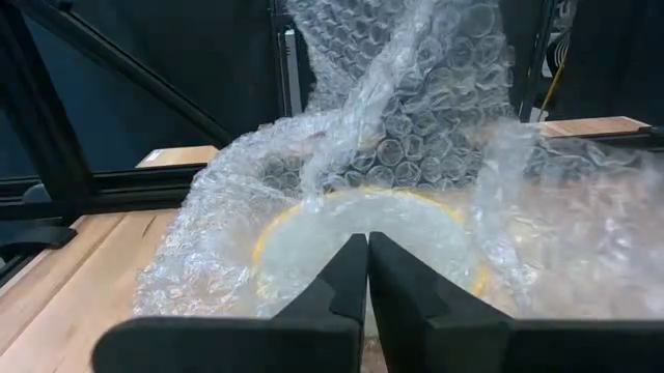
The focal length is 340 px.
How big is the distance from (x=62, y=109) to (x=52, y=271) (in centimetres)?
15.4

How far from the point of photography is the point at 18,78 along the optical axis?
289mm

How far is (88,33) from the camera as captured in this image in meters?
0.29

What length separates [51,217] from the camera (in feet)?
1.13

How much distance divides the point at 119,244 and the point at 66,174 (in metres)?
0.10

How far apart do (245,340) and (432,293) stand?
0.04 meters

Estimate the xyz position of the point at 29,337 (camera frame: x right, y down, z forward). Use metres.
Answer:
(-0.205, 0.100, 0.225)

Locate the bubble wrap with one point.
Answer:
(415, 155)

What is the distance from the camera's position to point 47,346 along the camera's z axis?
21.7 cm

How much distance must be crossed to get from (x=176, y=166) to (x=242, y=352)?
395 mm

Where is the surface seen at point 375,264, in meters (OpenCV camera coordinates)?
(0.011, 0.020, 0.089)

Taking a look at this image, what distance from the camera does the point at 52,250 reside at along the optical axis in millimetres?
304

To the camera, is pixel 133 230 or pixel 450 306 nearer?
pixel 450 306

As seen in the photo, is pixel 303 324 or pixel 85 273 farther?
pixel 85 273

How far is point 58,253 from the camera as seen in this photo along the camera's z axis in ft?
0.98

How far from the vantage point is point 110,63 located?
297 millimetres

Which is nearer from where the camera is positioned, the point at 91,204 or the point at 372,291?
the point at 372,291

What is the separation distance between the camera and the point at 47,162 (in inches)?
12.73
